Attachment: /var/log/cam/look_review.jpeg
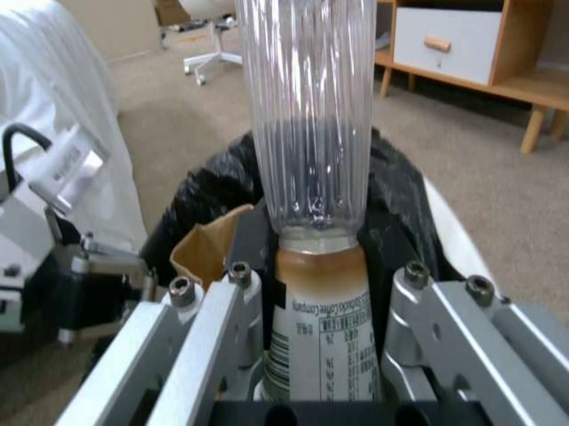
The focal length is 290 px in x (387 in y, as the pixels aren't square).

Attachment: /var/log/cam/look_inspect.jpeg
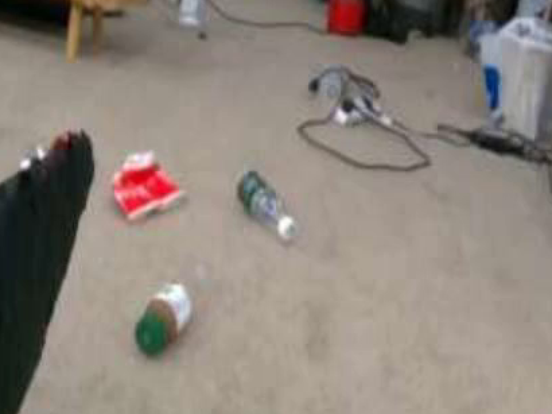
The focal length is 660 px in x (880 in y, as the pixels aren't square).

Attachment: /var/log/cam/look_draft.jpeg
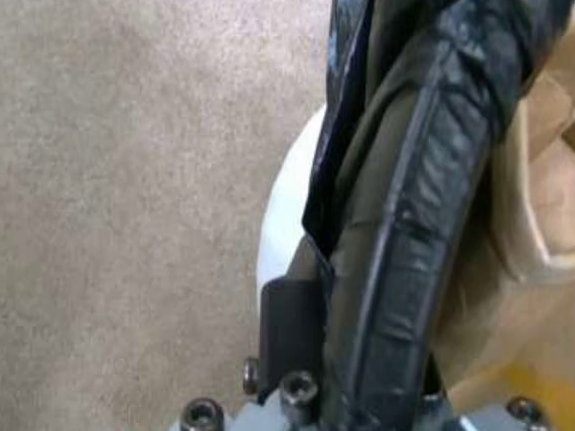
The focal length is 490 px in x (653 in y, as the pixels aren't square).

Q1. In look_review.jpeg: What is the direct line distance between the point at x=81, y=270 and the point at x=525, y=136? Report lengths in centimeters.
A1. In the real scene, the point at x=81, y=270 and the point at x=525, y=136 are separated by 132.6 centimetres, point to point.

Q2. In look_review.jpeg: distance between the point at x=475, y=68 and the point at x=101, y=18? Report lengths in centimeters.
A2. The point at x=475, y=68 and the point at x=101, y=18 are 329.6 centimetres apart.

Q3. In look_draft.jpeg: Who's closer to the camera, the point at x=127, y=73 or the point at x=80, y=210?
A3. For the point at x=127, y=73 versus the point at x=80, y=210, closer to the camera is the point at x=80, y=210.

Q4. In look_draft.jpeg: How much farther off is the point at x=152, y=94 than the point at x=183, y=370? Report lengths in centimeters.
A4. The point at x=152, y=94 is farther from the camera than the point at x=183, y=370 by 15.2 centimetres.

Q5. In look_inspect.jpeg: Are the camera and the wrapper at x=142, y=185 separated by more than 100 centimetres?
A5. Yep.

